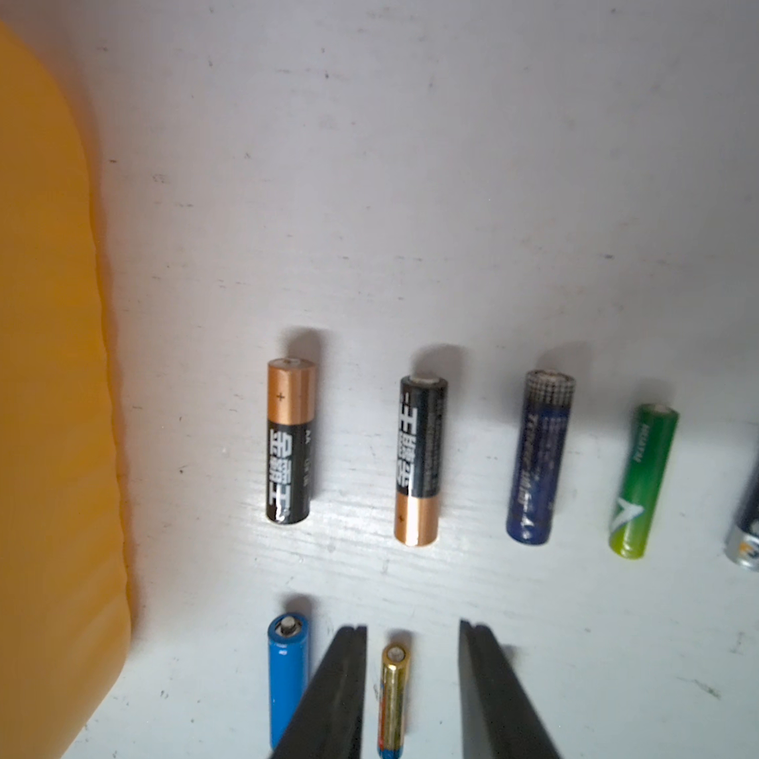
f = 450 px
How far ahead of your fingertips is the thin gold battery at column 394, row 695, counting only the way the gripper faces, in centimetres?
3
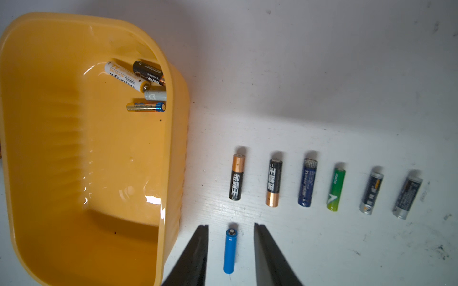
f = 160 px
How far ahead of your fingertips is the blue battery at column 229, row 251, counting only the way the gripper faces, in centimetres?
5
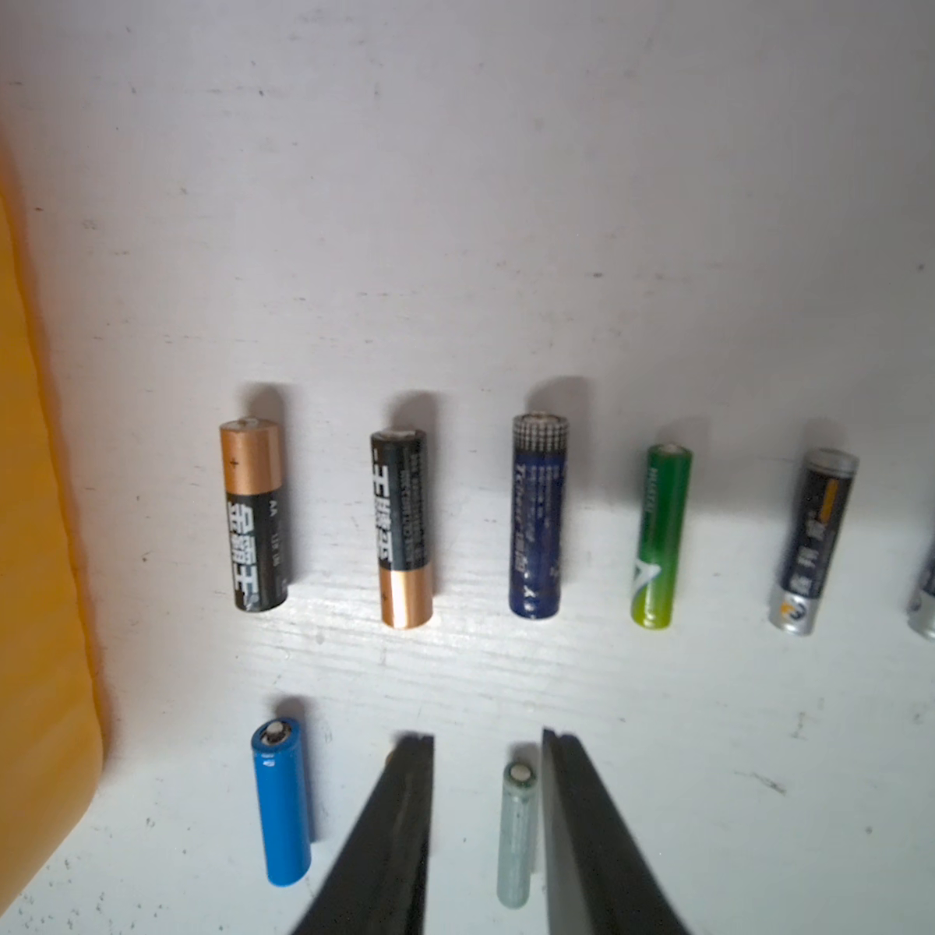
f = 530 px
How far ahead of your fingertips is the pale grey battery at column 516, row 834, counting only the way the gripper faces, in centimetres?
3
